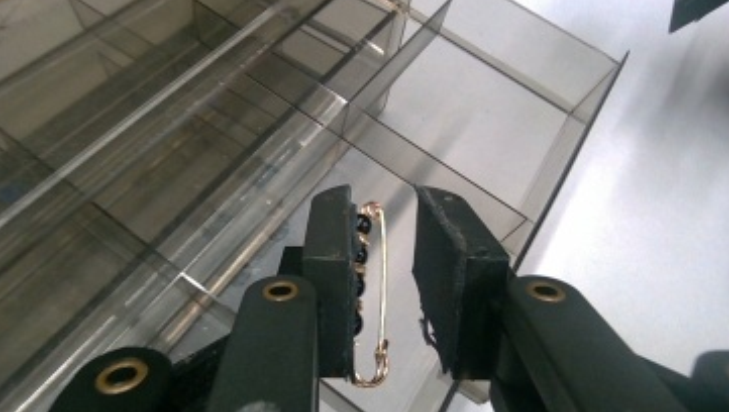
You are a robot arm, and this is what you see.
Operator: Depth order question: does point (227, 67) come after point (467, 122) going away from the camera?
Options: Yes | No
Robot: No
Operator: distance camera point (721, 85)
Options: 4.5 in | 7.4 in | 12.1 in | 2.8 in
Robot: 12.1 in
Operator: What's the distance to point (457, 91) from the camera position?
Options: 10.7 in | 16.1 in
Robot: 10.7 in
